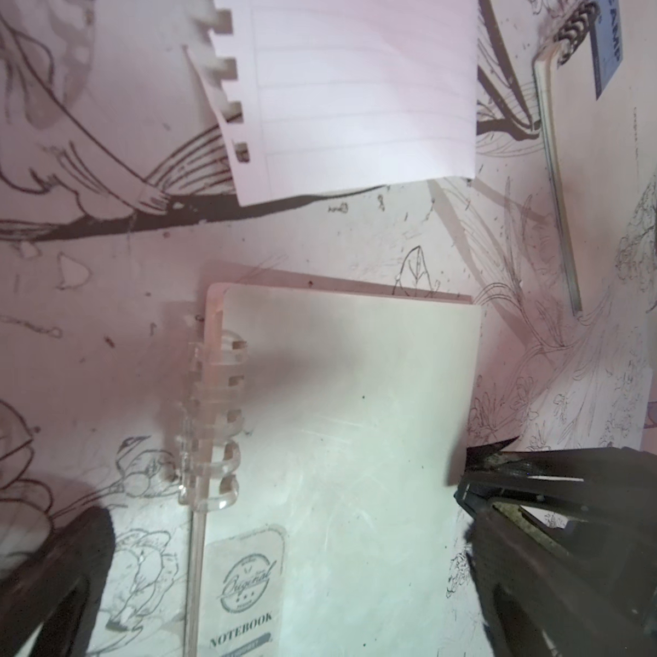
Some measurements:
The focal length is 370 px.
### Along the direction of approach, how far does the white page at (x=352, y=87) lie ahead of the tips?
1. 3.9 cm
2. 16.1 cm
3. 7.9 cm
3

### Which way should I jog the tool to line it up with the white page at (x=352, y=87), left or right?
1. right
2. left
1

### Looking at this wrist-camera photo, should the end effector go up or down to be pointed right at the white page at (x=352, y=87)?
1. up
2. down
1

